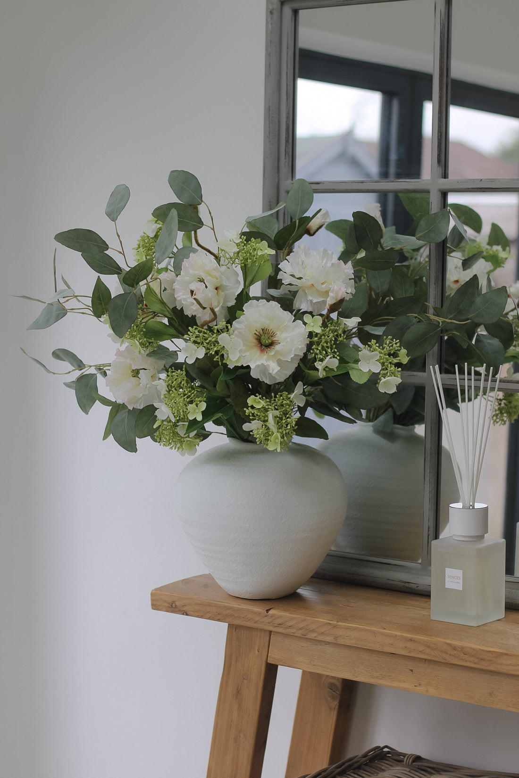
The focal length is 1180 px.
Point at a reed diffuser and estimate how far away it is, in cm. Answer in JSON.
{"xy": [468, 518], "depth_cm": 129.8}
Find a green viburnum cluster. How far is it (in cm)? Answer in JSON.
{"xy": [179, 413], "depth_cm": 128.4}
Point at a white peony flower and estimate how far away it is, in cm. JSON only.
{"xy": [269, 340], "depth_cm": 125.2}
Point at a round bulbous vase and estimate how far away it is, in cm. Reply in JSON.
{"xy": [261, 515], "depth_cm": 131.7}
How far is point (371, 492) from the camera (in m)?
1.49
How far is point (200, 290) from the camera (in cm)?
125.6
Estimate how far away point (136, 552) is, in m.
1.79
